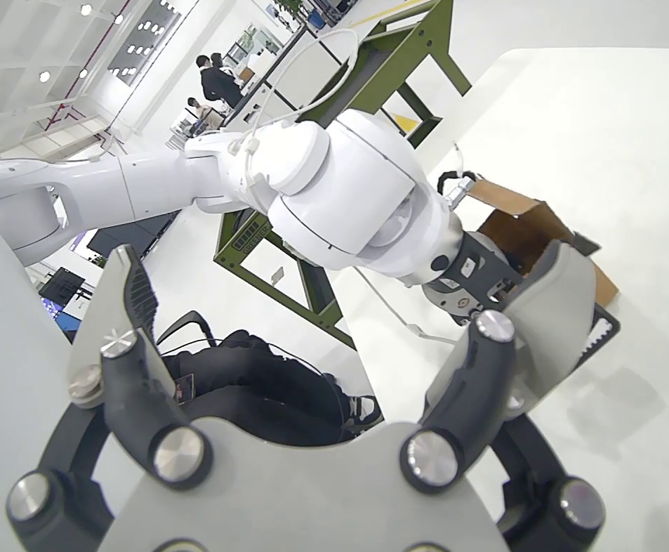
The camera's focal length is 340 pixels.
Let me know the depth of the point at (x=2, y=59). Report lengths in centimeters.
374.1 cm
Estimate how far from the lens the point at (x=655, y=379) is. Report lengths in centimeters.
28.5 cm
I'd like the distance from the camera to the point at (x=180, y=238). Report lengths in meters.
4.795 m
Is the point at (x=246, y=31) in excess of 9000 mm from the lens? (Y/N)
N
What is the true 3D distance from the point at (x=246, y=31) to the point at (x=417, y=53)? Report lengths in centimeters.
605.5 cm
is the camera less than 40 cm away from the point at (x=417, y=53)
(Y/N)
N
